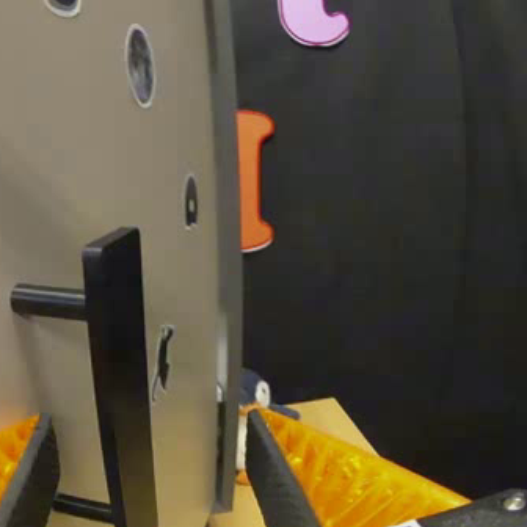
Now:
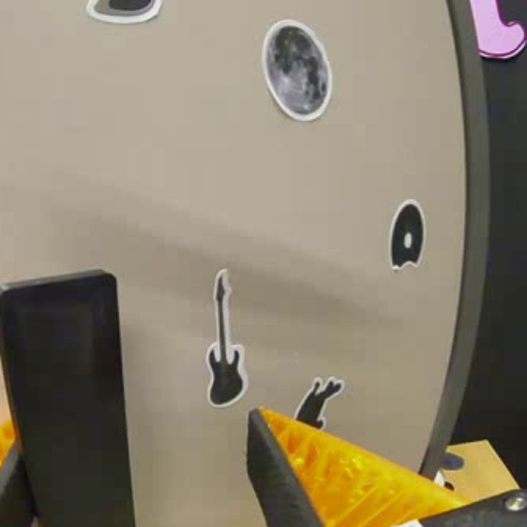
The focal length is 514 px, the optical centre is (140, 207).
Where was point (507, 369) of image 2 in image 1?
[344, 328]
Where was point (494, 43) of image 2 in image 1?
[315, 32]
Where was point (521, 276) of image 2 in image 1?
[347, 243]
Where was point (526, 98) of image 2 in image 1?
[345, 83]
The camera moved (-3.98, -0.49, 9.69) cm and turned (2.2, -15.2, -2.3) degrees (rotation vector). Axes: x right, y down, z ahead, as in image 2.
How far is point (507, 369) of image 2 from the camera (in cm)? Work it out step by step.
In image 1: (344, 328)
Lens distortion: too large to triangulate
Estimated depth ≈ 81.7 cm
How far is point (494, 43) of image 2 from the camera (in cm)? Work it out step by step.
In image 1: (315, 32)
Lens distortion: too large to triangulate
Estimated depth ≈ 79.4 cm
